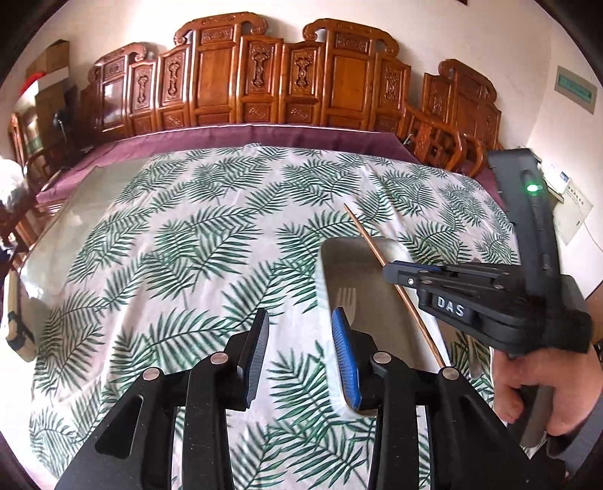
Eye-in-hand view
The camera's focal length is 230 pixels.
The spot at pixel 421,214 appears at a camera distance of 0.439 m.
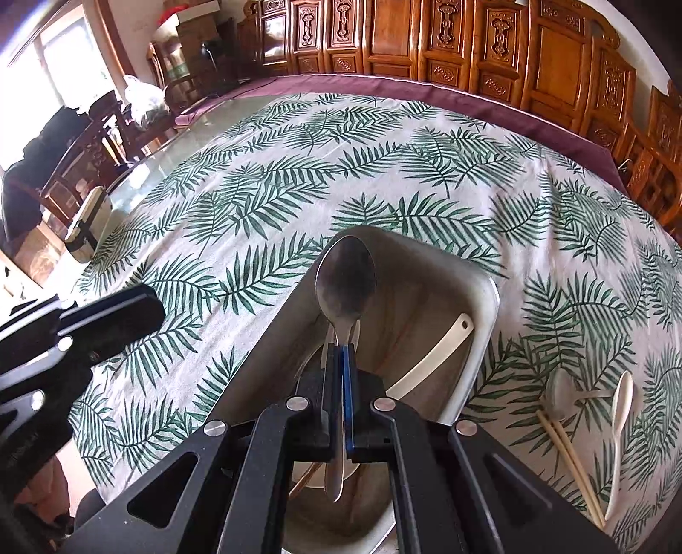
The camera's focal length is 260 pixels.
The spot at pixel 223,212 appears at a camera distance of 0.307 m.
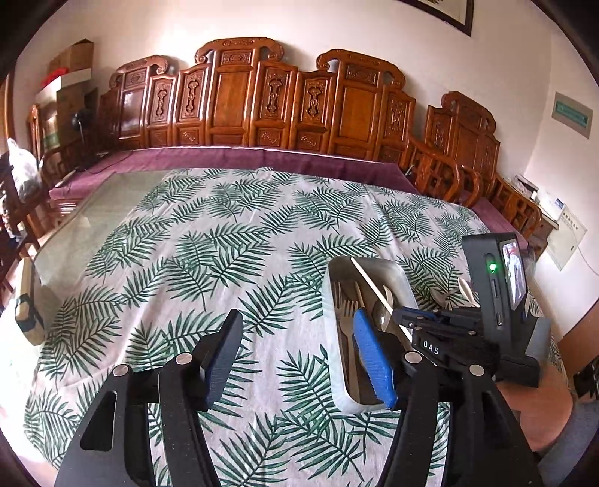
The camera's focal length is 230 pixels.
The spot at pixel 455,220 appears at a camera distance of 0.611 m.
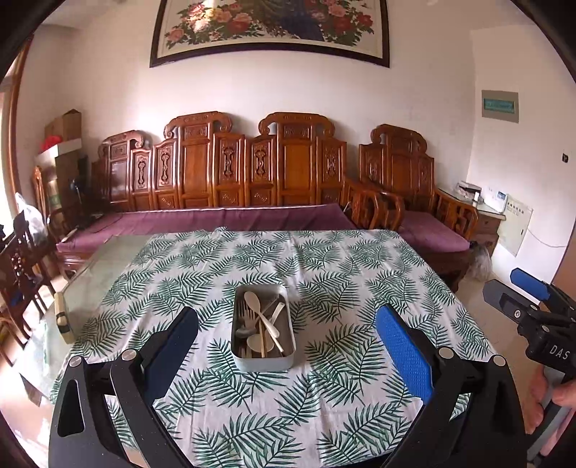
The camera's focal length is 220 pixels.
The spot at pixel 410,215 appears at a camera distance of 1.414 m.
